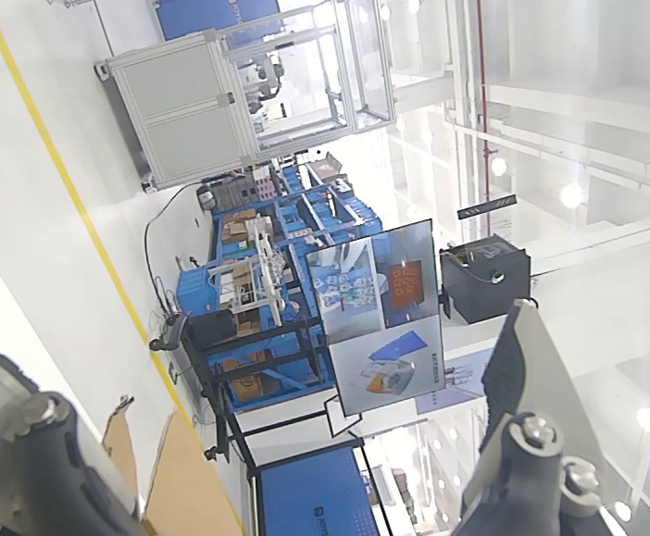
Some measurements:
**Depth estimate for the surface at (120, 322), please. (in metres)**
2.171

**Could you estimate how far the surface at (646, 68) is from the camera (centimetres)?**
435.8

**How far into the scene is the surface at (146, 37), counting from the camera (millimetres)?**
4638

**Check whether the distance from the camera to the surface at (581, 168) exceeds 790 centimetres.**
no

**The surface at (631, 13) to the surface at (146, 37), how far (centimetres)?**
484.3

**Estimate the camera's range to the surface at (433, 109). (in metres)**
7.412

